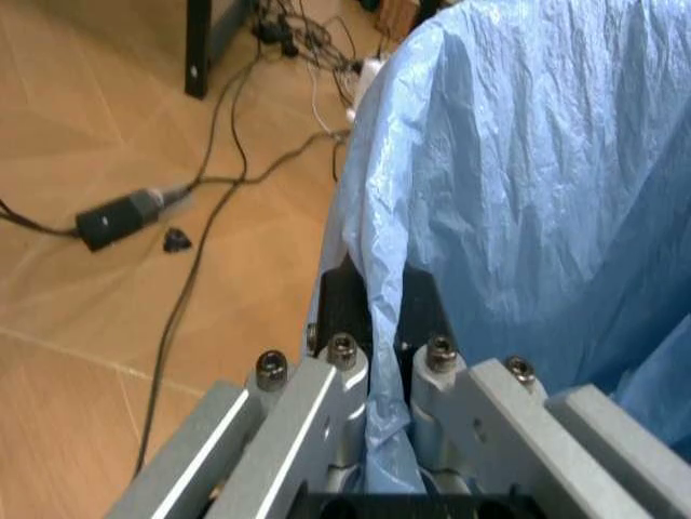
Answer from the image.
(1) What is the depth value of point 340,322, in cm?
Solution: 9.9
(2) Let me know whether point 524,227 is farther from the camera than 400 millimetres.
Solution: No
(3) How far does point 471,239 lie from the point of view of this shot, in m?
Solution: 0.151
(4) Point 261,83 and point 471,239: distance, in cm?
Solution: 114.3
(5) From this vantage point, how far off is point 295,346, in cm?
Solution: 63.9
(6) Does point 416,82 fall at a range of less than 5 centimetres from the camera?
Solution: No
